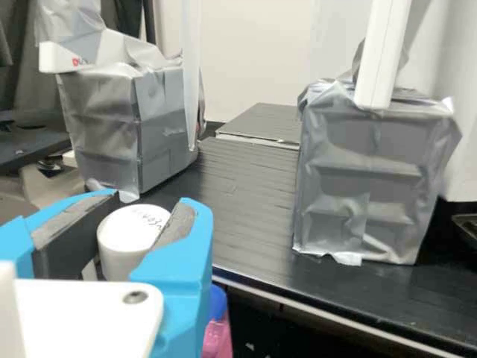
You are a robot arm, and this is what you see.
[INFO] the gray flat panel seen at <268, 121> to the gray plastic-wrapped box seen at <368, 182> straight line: 39.3cm
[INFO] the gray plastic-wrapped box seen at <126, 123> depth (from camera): 29.0cm
